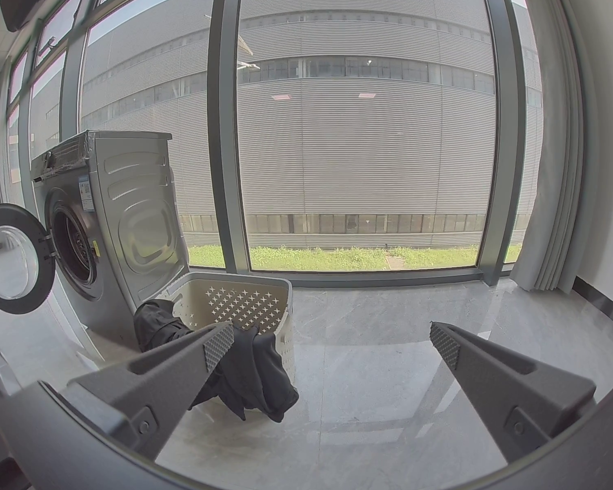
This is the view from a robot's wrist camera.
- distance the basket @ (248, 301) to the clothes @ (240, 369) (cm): 31
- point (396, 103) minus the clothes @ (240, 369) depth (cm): 40
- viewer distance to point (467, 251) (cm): 107
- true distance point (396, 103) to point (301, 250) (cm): 91
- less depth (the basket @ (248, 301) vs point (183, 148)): basket @ (248, 301)
